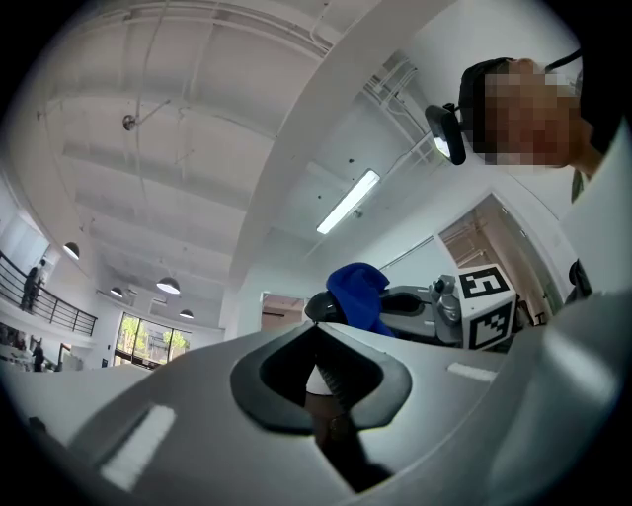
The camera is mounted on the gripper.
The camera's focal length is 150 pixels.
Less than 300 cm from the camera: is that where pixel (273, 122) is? Yes
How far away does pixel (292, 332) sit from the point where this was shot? 9 cm
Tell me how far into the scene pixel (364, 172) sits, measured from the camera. 169 cm
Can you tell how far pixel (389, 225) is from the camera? 252 cm
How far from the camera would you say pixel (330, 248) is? 369 cm
